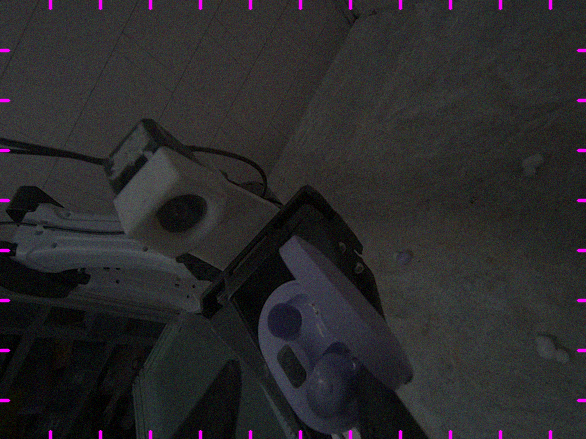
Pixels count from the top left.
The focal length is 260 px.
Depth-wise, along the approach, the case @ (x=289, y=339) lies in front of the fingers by 2.0 cm.
